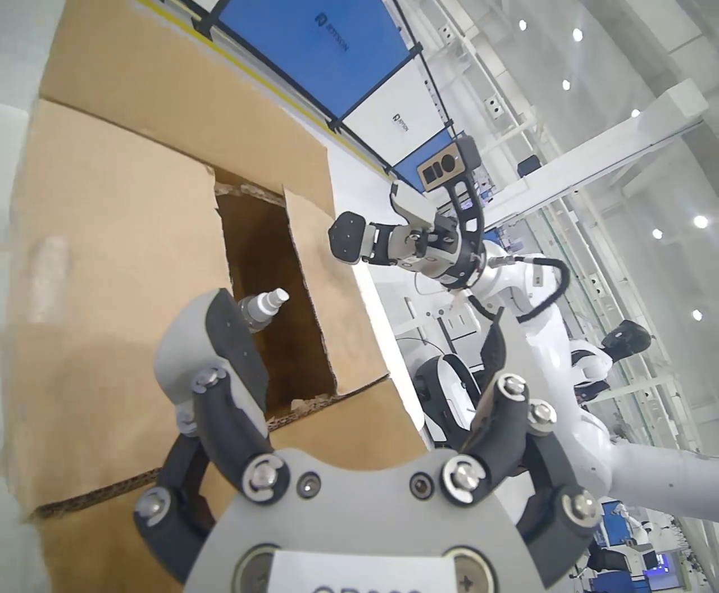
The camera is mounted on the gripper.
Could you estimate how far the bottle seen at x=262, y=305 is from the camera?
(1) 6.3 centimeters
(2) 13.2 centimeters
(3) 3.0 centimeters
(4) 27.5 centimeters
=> (4)
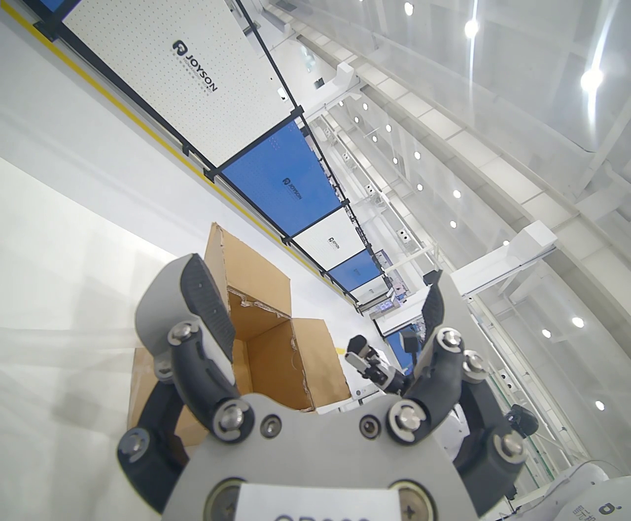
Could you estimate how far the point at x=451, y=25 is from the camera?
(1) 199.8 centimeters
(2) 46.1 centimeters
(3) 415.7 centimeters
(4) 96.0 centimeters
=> (3)
